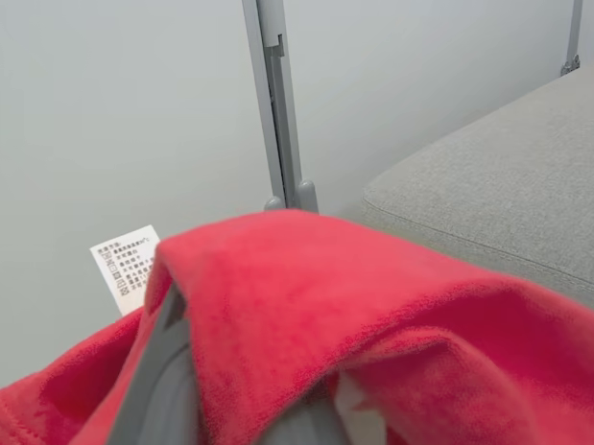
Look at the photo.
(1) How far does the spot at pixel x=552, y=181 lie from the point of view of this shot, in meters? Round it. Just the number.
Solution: 0.50
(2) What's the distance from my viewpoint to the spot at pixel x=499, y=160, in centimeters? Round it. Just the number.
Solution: 56
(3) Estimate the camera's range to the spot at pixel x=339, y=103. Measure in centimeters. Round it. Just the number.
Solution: 87
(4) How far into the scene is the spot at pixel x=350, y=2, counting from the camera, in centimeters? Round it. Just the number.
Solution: 82
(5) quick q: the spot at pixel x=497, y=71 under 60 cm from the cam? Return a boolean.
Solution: false
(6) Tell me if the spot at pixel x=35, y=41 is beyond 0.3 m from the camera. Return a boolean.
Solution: true
